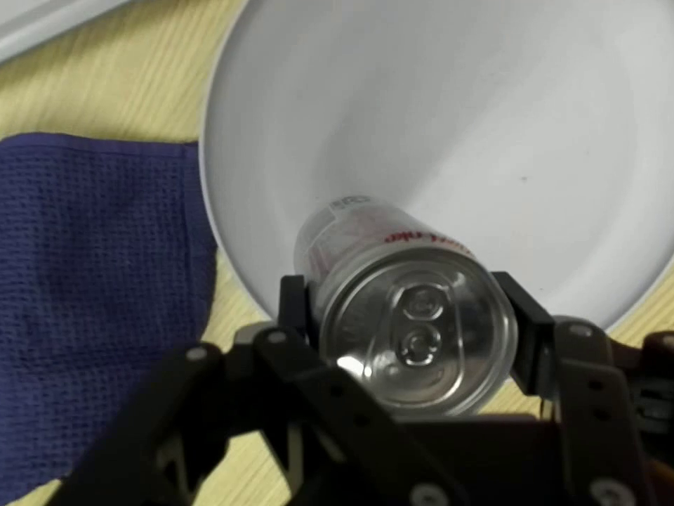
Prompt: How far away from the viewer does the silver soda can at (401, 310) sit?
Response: approximately 5.7in

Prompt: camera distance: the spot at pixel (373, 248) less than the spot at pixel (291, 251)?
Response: yep

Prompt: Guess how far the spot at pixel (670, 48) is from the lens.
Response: approximately 10.5in

